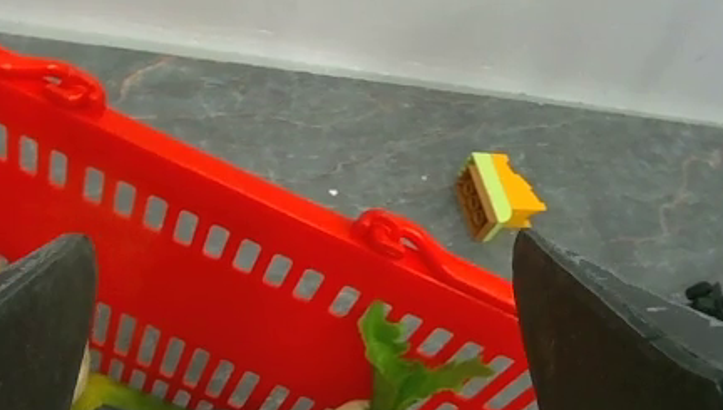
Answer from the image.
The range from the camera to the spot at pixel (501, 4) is 29in.
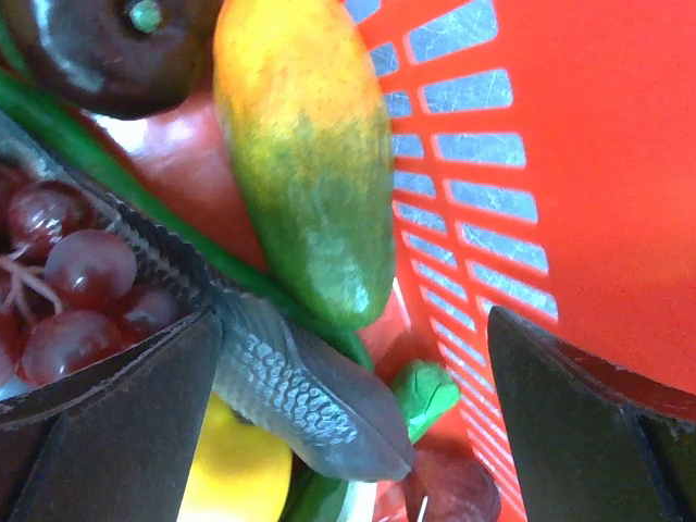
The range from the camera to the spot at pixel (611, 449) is 3in.
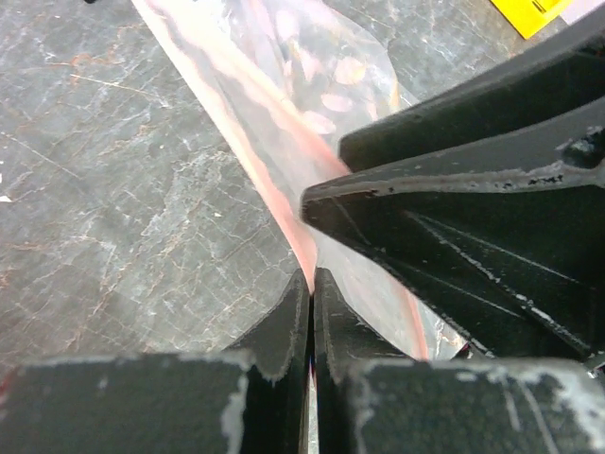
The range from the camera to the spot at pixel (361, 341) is 3in.
